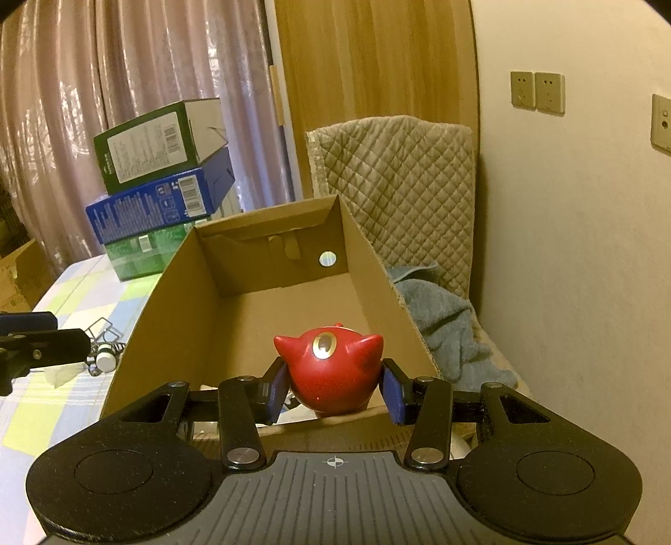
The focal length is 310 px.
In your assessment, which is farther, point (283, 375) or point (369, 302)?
point (369, 302)

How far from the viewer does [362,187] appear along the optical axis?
0.70 m

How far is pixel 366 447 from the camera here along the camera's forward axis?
0.525ft

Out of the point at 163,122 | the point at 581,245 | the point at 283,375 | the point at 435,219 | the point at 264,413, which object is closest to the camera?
the point at 264,413

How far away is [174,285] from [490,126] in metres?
0.81

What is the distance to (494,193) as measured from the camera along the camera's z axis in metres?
0.76

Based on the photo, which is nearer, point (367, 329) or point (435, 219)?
point (367, 329)

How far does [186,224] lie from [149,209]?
83 mm

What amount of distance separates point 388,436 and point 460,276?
0.77m

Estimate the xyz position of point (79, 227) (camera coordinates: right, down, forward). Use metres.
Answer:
(-1.510, -0.369, 1.378)

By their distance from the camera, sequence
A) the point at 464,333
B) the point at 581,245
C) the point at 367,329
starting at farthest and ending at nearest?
the point at 464,333 > the point at 581,245 > the point at 367,329

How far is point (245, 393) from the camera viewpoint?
0.09 meters

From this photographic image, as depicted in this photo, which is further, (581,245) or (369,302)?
(581,245)

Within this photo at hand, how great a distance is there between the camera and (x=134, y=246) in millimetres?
539

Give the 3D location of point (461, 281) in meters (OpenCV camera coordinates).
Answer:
(0.363, -0.024, 0.851)

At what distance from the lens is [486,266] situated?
0.88 metres

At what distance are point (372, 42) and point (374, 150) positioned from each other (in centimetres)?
28.0

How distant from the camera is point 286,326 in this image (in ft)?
1.34

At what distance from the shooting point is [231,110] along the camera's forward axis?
1262 mm

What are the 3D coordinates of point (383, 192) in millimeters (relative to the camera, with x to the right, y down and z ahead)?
(116, -231, 716)

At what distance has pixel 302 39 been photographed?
1.767 feet

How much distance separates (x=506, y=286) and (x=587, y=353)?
1.086ft

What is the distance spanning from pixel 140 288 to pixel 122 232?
0.12 m
